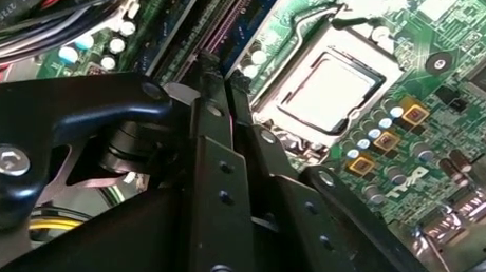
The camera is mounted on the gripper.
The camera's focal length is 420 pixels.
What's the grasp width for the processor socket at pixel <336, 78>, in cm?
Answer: 5.4 cm
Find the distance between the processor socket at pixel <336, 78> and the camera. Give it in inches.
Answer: 7.3 in
